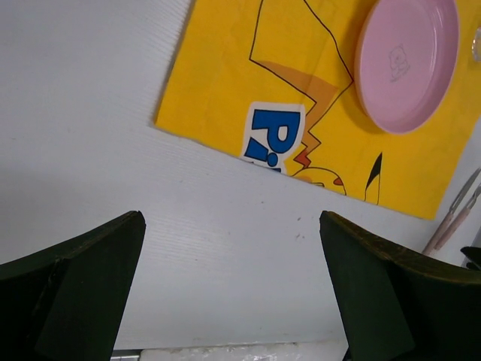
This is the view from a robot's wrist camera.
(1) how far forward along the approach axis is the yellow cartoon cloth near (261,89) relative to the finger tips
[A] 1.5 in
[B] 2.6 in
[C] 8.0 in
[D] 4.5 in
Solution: [C]
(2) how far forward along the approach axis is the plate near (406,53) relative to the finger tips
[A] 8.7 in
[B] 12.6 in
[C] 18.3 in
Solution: [B]
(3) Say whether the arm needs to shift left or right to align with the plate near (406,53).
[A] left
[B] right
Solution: [B]
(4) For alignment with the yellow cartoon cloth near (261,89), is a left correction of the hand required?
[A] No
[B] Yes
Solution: [A]
